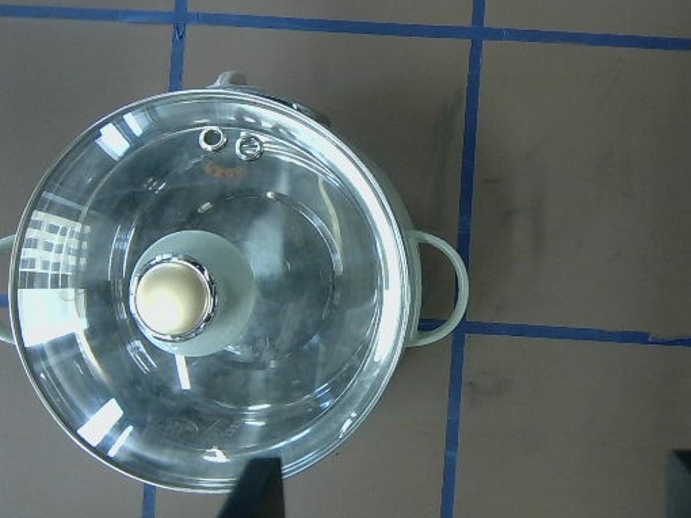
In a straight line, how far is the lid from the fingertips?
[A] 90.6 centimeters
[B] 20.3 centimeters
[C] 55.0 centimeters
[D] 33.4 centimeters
B
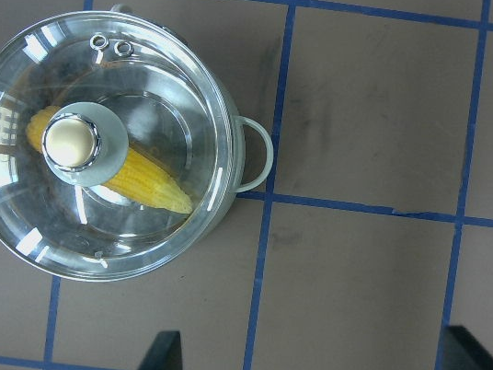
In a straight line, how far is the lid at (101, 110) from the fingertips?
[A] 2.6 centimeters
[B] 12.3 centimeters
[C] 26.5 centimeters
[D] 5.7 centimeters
C
